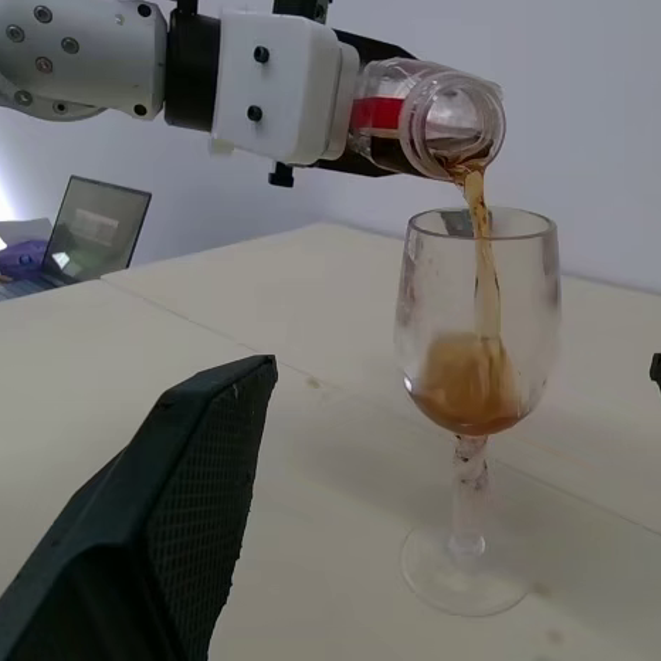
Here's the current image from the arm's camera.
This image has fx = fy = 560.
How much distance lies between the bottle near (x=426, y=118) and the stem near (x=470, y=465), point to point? Around 15.9 centimetres.
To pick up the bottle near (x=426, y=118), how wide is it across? Around 4.0 centimetres, I'd say.
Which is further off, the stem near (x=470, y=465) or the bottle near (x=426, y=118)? My answer is the stem.
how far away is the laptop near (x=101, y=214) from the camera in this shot 105.5 centimetres from the camera.
